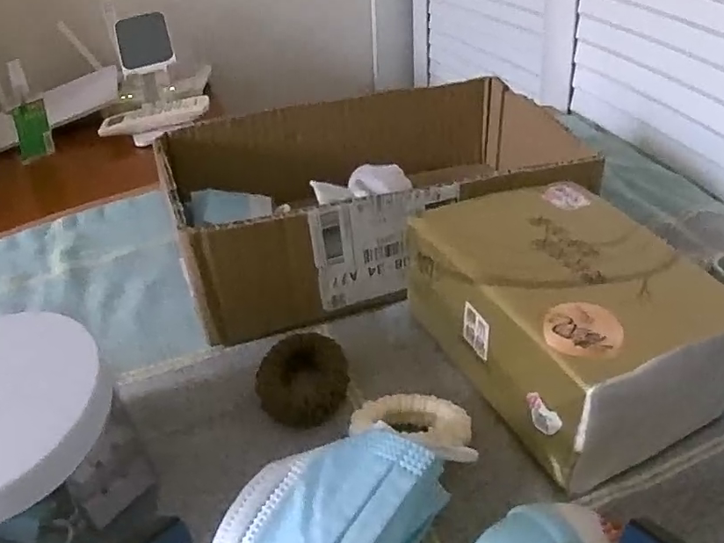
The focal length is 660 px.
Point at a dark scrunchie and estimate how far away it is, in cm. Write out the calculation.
Pixel: (300, 378)
Opposite edges: (255, 389), (349, 372)
Size in the image = sqrt((349 - 255)**2 + (389 - 372)**2) = 96 px
True size ~ 4.1 cm
Depth = focal length * true size / size in the image = 660 * 4.1 / 96 = 28.2 cm
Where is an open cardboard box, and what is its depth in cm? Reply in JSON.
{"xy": [272, 269], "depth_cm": 29.8}
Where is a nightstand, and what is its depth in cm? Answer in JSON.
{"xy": [0, 199], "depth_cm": 61.0}
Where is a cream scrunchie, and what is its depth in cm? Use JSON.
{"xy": [416, 413], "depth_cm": 27.0}
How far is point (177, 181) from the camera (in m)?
0.376
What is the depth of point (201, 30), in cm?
85.1
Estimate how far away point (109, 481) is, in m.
0.233
